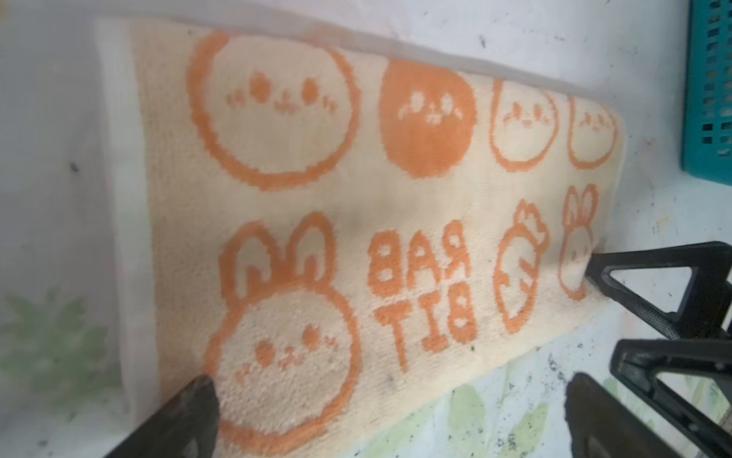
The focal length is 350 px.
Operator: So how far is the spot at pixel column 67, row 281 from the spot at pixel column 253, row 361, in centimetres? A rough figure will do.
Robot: 5 cm
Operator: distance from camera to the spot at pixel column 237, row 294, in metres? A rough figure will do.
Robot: 0.11 m
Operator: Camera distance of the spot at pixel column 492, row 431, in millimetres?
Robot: 207 mm
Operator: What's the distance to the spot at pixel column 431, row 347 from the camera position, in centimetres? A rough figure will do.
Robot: 15 cm
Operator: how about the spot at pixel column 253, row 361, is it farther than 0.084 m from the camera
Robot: yep
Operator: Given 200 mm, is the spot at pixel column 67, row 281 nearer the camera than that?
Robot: yep
